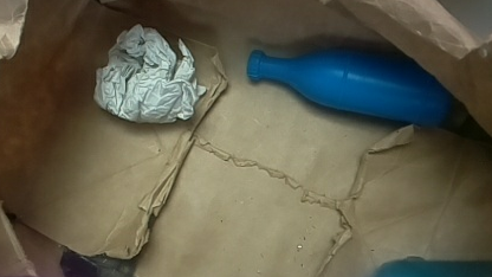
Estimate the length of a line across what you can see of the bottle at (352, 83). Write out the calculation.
Real span ~ 3.4 cm
Edge pixels: (347, 111), (359, 50)
Span in the image = sqrt((359 - 347)**2 + (111 - 50)**2) = 62 px
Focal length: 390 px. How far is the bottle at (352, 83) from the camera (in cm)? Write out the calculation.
Depth = focal length * real span / span in the image = 390 * 3.4 / 62 = 21.4 cm
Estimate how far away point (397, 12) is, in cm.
13.7
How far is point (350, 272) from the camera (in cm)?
22.4
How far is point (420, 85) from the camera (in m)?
0.199
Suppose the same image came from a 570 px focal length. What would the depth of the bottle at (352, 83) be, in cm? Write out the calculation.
Depth = focal length * real span / span in the image = 570 * 3.4 / 62 = 31.3 cm
